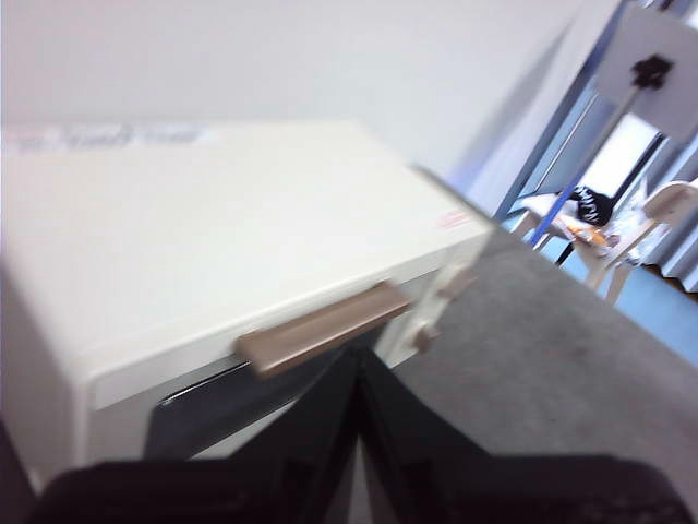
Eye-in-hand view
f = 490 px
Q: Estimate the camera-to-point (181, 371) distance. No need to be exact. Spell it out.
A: twenty-six centimetres
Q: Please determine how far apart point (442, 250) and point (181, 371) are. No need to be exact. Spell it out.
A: twenty-three centimetres
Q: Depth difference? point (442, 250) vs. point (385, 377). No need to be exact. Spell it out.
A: thirty centimetres
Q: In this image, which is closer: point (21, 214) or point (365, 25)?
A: point (21, 214)
